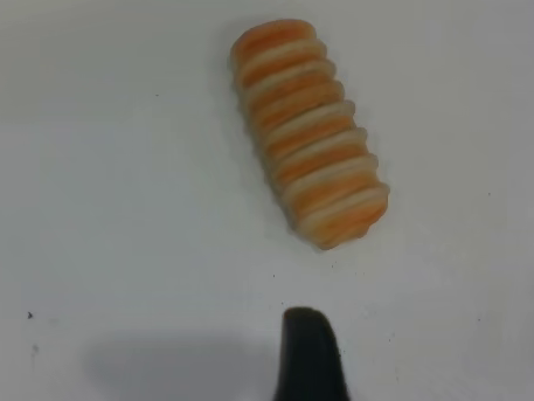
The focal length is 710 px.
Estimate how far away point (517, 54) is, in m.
0.49
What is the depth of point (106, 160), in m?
0.47
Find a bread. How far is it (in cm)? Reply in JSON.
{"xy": [320, 165], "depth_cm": 42.6}
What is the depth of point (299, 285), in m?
0.45
